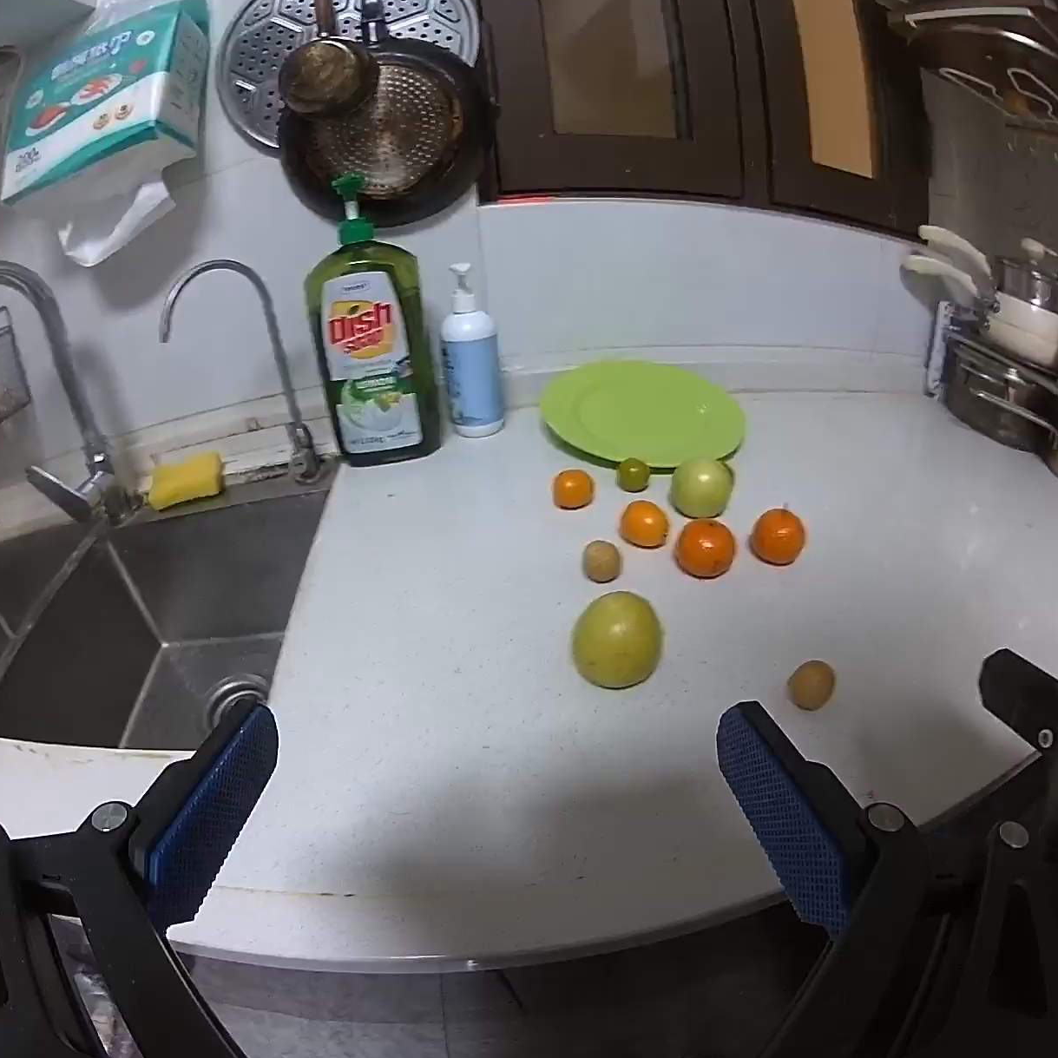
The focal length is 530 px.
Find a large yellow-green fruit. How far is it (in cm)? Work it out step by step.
Pixel: (616, 639)
Edge pixels: (617, 591), (617, 688)
Span in pixels = 688 - 591 = 97 px
Real span ~ 5.1 cm
Distance from the camera = focal length * real span / span in pixels = 530 * 5.1 / 97 = 27.9 cm
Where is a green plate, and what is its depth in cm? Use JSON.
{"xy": [660, 416], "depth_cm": 54.9}
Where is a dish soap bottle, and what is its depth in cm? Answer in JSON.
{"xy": [365, 290], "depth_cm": 42.9}
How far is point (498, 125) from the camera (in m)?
0.490
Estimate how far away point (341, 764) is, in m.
0.255
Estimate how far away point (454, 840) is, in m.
0.217
